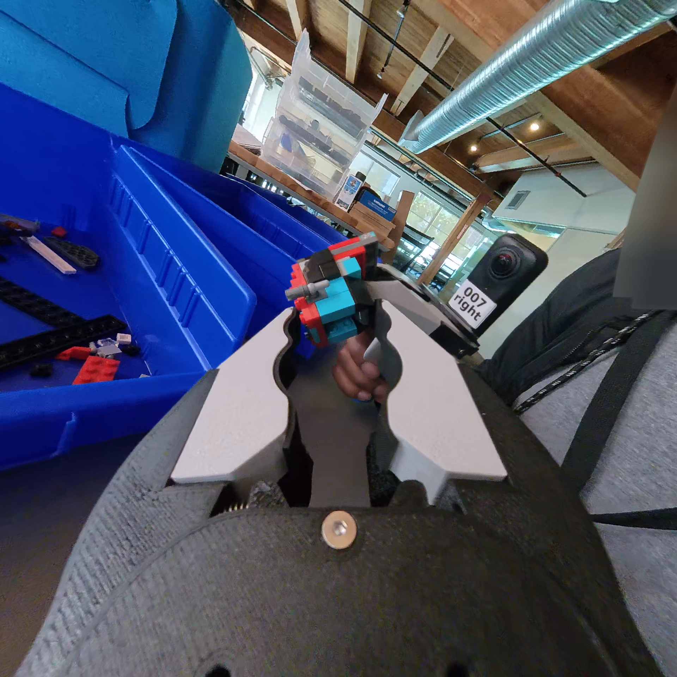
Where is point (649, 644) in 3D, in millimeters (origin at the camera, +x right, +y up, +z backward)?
(155, -153, -142)

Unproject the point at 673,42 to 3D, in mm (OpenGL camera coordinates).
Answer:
(2867, 2535, -2432)

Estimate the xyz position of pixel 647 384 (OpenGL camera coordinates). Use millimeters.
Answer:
(208, -31, -191)

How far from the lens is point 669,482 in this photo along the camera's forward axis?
0.161 metres

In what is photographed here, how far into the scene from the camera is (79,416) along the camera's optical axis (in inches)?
4.43

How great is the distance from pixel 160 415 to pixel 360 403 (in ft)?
0.687

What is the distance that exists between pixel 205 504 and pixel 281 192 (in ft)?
9.601

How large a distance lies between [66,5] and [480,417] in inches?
19.82

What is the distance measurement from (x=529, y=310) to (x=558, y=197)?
75.43 inches

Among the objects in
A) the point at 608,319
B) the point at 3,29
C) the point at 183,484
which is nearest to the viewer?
the point at 183,484

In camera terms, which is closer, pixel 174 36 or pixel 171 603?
pixel 171 603

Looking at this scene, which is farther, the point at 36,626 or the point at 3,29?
the point at 3,29

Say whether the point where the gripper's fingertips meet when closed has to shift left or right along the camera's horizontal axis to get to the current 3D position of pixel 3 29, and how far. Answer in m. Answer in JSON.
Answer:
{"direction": "left", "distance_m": 0.331}

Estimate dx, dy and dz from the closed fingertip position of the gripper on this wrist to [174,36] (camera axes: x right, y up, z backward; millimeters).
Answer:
(-178, 310, -155)

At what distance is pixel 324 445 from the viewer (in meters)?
0.236

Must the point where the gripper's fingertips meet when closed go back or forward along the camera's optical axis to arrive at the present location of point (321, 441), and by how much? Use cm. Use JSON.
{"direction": "forward", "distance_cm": 8.5}

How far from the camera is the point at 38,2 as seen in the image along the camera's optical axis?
274 millimetres

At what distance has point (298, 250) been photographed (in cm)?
46.3

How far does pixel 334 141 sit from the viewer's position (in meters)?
1.376

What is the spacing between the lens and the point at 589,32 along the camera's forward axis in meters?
1.736

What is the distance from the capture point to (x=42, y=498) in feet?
0.405

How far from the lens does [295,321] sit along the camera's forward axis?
125 millimetres

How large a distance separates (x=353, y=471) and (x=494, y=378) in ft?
0.801

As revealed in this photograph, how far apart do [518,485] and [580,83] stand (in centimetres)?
438.9

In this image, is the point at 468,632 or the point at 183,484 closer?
the point at 468,632

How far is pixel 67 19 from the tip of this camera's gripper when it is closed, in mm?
425

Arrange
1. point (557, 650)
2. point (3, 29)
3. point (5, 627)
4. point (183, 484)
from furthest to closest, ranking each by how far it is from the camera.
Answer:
point (3, 29)
point (5, 627)
point (183, 484)
point (557, 650)
